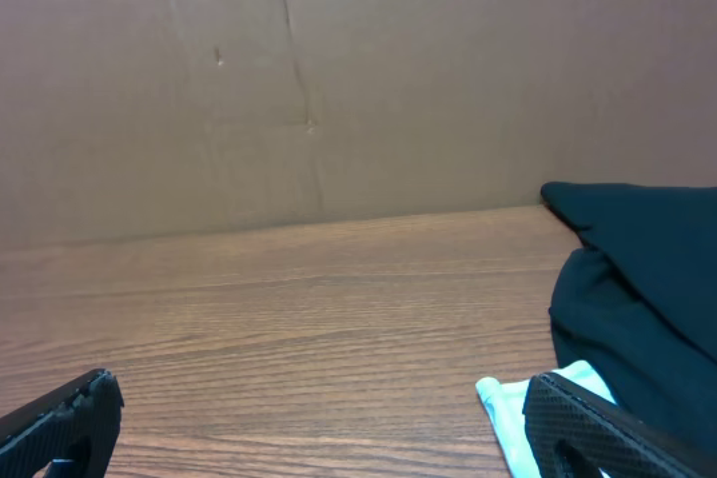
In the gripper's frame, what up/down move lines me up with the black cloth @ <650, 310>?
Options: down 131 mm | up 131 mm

down 131 mm

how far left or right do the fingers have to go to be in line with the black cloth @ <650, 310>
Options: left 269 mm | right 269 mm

right 269 mm

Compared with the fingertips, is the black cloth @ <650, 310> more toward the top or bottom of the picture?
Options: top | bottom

top

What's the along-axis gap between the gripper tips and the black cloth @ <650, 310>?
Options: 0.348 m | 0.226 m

0.226 m

